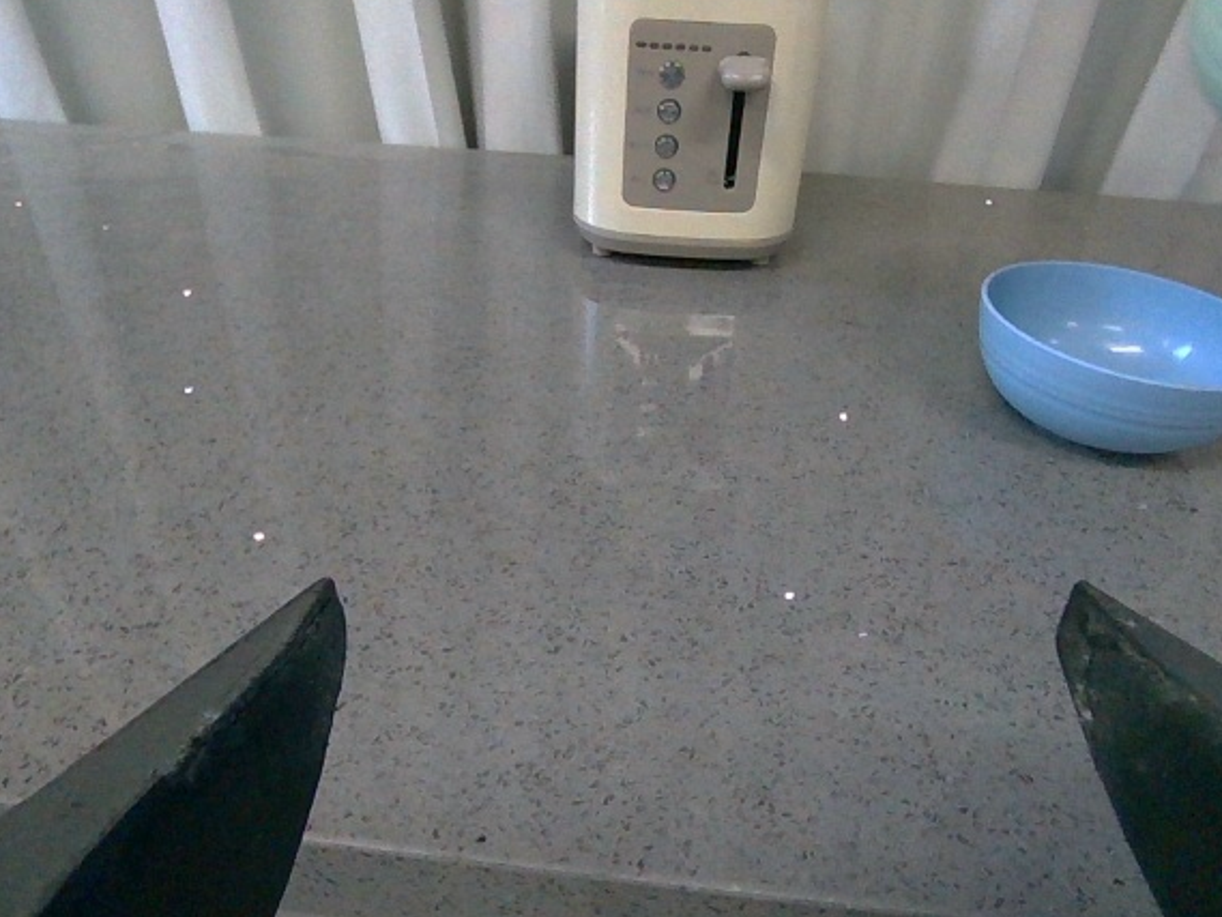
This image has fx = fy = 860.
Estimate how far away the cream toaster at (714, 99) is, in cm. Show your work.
Physical span ≈ 14.6 cm
Edge pixels: (576, 92), (810, 105)
Span in the image = √((810 - 576)² + (105 - 92)²) = 234 px
Depth = focal length × physical span / span in the image = 860 × 14.6 / 234 = 53.7 cm
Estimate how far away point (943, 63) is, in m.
0.749
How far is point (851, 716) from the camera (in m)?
0.275
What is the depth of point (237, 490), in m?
0.367
